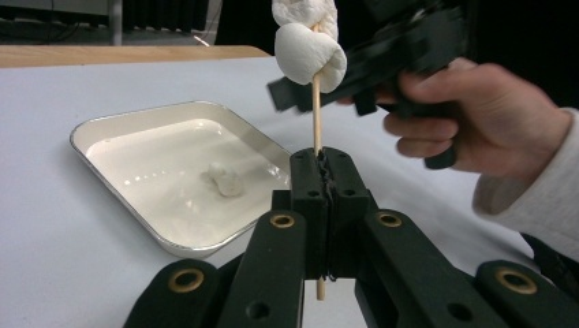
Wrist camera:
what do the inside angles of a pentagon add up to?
they add up to 540 degrees.

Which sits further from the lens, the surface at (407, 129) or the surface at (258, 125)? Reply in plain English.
The surface at (258, 125) lies farther out.

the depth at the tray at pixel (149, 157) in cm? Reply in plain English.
Approximately 24.6 centimeters.

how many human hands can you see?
there's one human hand in view.

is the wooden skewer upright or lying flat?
upright

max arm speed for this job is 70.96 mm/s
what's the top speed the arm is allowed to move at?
the arm can move at up to 70.96 mm/s.

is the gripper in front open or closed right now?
closed on the stick

